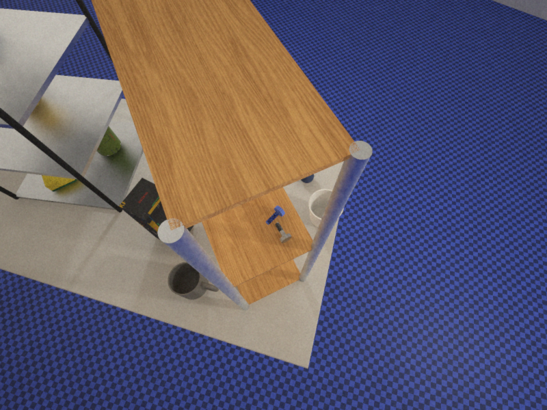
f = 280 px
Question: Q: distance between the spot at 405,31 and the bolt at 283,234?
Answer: 235.8 cm

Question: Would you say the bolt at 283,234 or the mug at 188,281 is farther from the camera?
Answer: The mug

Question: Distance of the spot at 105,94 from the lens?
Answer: 71.9 cm

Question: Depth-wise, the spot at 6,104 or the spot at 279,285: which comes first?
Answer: The spot at 6,104

